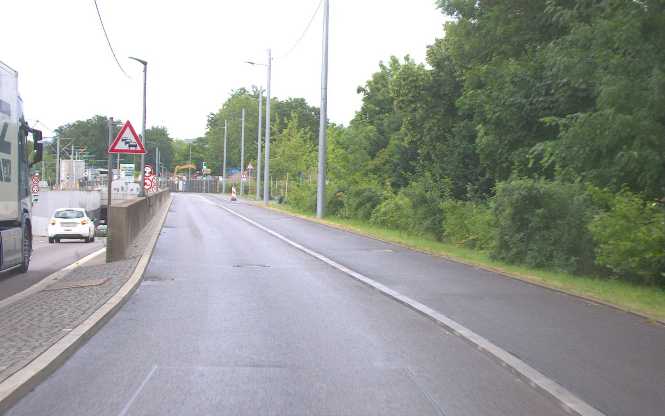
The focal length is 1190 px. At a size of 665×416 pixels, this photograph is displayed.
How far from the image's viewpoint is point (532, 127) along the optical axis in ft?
93.3

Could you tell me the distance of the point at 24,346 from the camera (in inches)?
439

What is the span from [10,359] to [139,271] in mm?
10796

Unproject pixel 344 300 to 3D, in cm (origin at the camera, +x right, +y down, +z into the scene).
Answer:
(20, 136, 1684)

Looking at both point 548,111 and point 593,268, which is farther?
point 548,111

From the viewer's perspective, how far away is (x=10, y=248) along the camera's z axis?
21580 millimetres

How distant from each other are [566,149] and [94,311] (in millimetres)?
14233

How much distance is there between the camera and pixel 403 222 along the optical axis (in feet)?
138

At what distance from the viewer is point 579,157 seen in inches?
998

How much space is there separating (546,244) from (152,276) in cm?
761

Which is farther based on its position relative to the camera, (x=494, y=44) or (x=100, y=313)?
(x=494, y=44)

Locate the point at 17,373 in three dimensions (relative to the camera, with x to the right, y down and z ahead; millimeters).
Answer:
(-2504, 1344, 9493)

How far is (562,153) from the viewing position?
25.4m

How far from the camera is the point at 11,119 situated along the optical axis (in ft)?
70.0

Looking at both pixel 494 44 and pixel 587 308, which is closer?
pixel 587 308

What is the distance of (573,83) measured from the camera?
2705 centimetres

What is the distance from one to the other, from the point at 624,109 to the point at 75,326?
49.0 feet

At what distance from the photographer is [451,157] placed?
4600 cm

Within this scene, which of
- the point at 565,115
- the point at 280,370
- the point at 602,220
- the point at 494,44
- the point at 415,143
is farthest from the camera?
the point at 415,143

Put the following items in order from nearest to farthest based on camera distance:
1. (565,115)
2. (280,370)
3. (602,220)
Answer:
(280,370) → (602,220) → (565,115)

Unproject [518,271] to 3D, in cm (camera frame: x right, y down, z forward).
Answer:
(339, 121, 2135)

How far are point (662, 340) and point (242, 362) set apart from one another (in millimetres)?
4356

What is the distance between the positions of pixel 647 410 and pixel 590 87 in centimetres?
1922
